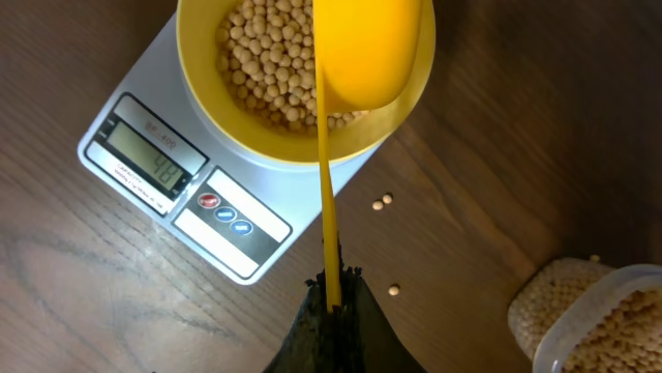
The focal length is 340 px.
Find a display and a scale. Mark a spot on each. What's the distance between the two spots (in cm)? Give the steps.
Display: pixel (143, 154), depth ≈ 22.1 cm
Scale: pixel (235, 201), depth ≈ 22.8 cm
Gap in the image plane ≈ 6.7 cm
Depth gap = 22.8 − 22.1 = 0.7 cm
Total distance = √(gap in the image plane² + depth gap²) = √(6.7² + 0.7²) = 6.7 cm
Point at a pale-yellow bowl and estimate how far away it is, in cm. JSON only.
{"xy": [288, 148], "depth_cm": 17.4}
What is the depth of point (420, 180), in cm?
25.4
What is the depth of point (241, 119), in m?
0.176
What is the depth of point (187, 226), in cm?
23.3
